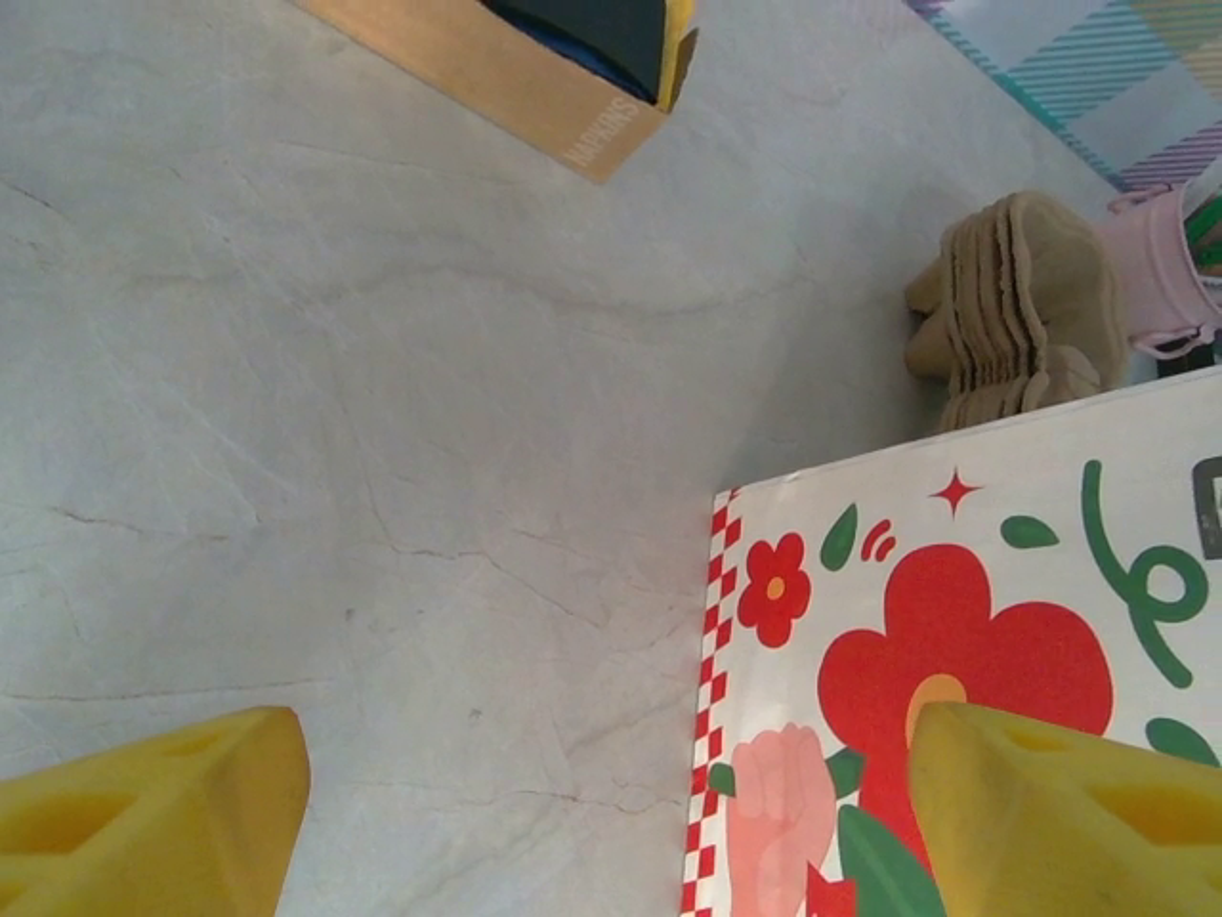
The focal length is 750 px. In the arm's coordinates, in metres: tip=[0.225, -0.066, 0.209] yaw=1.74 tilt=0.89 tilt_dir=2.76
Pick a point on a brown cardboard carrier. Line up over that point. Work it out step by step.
Brown cardboard carrier: at (451, 42)
Going straight down, the gripper lands at: (293, 698)
Error right in the picture ≈ 0.027 m
Error up in the picture ≈ 0.248 m
Picture right, in the arm's axes = (cos(yaw), sin(yaw)) = (cos(1.74), sin(1.74)) = (-0.168, 0.986)
Picture up, in the arm's axes = (-sin(yaw), cos(yaw)) = (-0.986, -0.168)
Move = error right * picture right + error up * picture up = 0.027 * (-0.168, 0.986) + 0.248 * (-0.986, -0.168) = (-0.249, -0.015) m
New position = tip + move = (0.225, -0.066) + (-0.249, -0.015) = (-0.024, -0.081) m
Length of the move = sqrt((-0.249)^2 + (-0.015)^2) = 0.249 m
Lined up before the move (within 0.02 m)? 0.249 >= 0.02, so no
